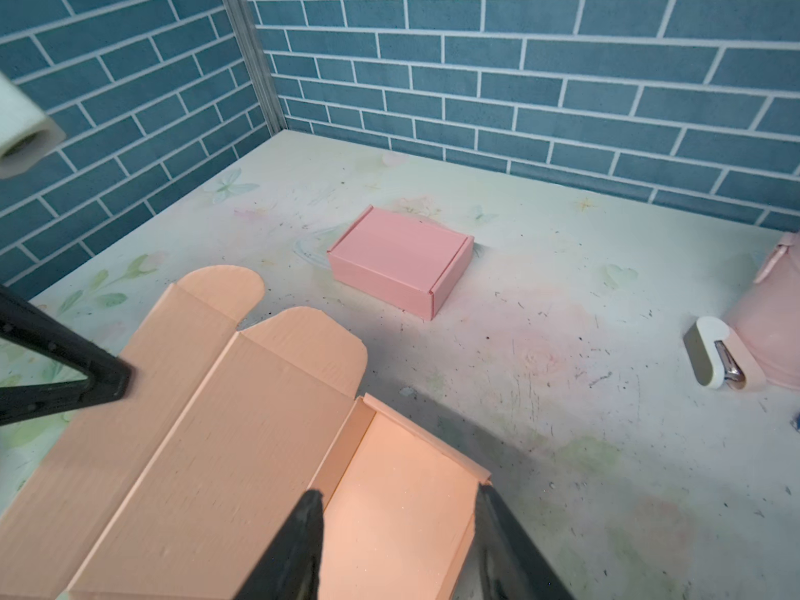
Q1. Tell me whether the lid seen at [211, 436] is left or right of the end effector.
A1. Left

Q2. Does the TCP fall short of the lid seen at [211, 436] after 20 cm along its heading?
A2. No

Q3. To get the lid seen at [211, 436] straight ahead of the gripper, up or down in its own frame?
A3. Down

